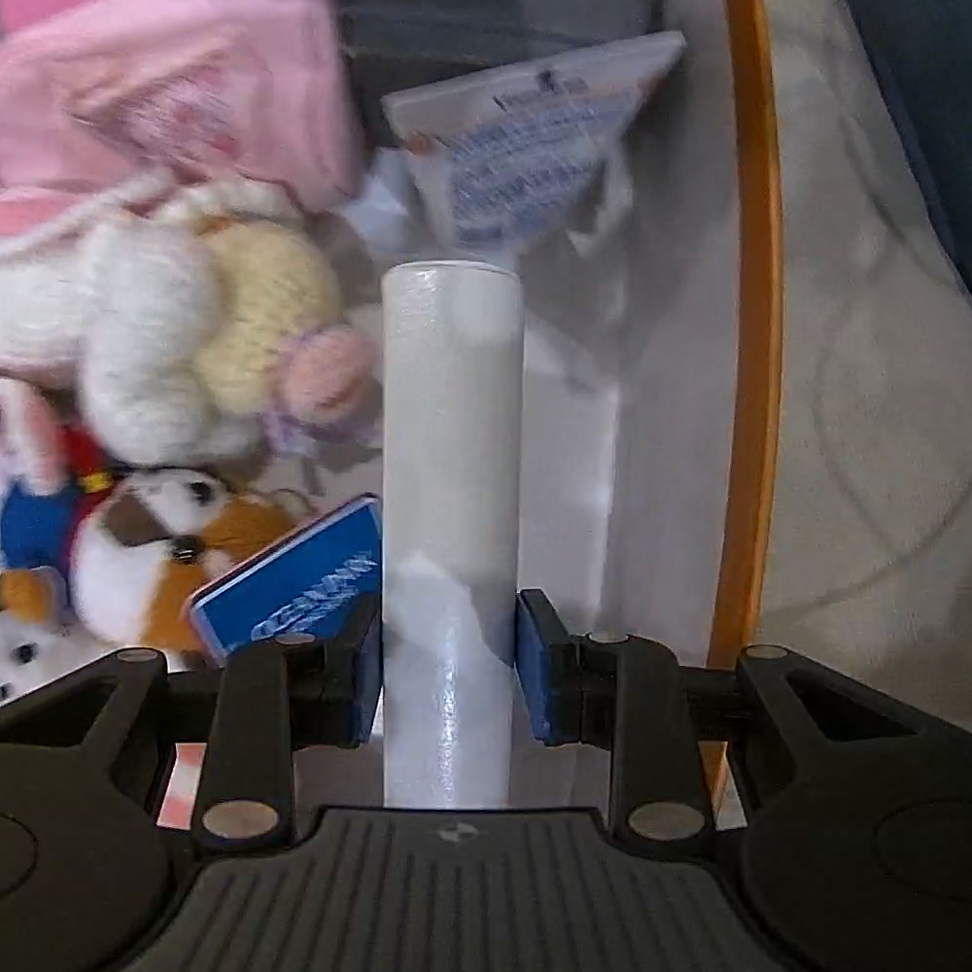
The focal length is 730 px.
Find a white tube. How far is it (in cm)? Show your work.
Position in the image: (449, 315)
Endpoints: (384, 535), (517, 535)
Span in pixels = 517 - 384 = 133 px
Actual span ≈ 2.5 cm
Depth = focal length × actual span / span in pixels = 730 × 2.5 / 133 = 13.7 cm
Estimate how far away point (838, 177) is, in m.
0.227
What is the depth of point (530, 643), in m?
0.126
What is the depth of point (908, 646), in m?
0.232
